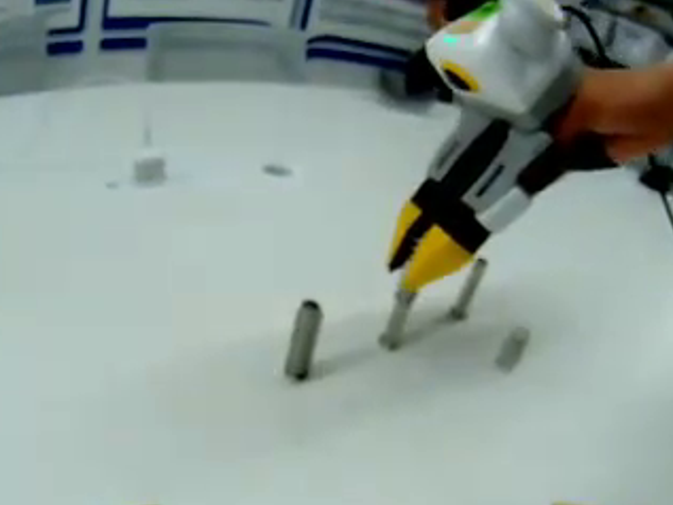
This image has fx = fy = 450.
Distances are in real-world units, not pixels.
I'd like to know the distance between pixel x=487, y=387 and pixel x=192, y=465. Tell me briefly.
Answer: Around 213 mm, point to point.
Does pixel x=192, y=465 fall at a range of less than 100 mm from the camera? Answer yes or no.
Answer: No.
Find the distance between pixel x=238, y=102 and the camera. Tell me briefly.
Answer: Roughly 878 mm from the viewpoint.
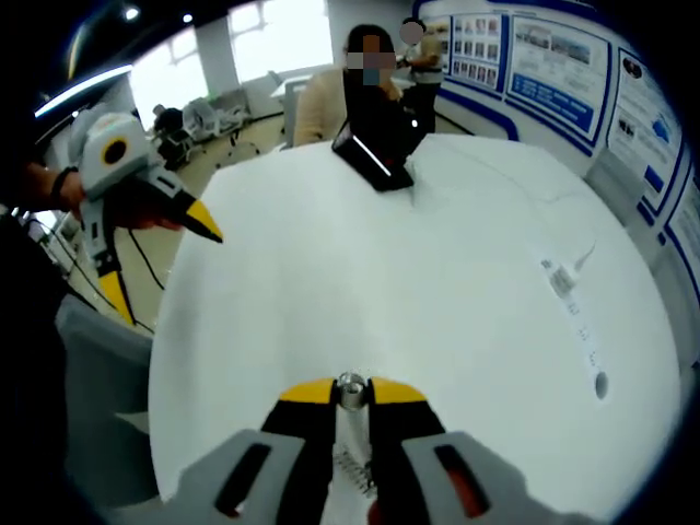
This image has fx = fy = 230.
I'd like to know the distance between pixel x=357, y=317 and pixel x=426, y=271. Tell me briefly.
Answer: Around 101 mm, point to point.
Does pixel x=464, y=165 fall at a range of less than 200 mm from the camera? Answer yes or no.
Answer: No.
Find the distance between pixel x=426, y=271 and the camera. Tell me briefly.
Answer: Roughly 267 mm from the viewpoint.
